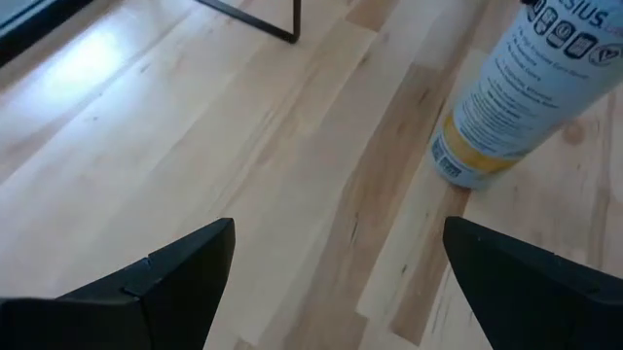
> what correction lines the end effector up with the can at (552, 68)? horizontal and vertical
99 mm right; 54 mm up
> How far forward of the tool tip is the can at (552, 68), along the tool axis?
55 mm
